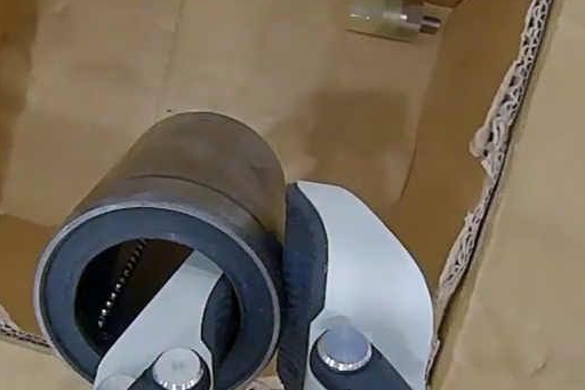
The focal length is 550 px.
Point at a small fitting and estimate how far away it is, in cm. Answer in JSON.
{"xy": [390, 15], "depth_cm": 34.1}
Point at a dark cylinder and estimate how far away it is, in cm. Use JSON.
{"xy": [183, 192], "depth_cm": 11.0}
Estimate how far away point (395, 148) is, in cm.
37.3
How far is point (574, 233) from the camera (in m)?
0.211
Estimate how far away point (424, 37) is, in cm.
36.1
